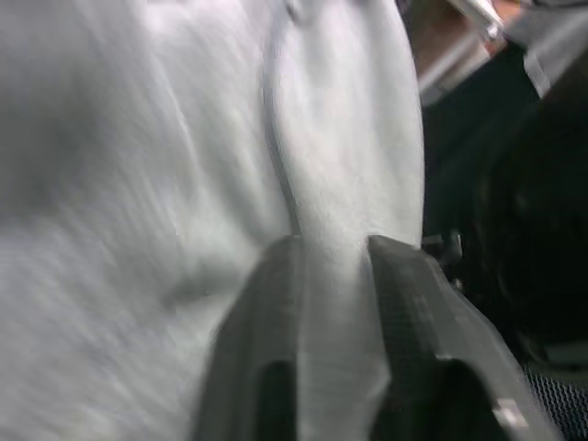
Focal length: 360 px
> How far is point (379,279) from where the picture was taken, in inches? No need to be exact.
Depth: 3 inches.
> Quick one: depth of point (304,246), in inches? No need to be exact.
Its depth is about 4 inches.
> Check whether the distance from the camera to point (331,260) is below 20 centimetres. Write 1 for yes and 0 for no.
1
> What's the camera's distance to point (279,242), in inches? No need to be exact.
Roughly 4 inches from the viewpoint.
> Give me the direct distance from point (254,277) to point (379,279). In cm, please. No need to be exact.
I'd say 3 centimetres.
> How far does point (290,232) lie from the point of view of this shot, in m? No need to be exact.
Around 0.10 metres.
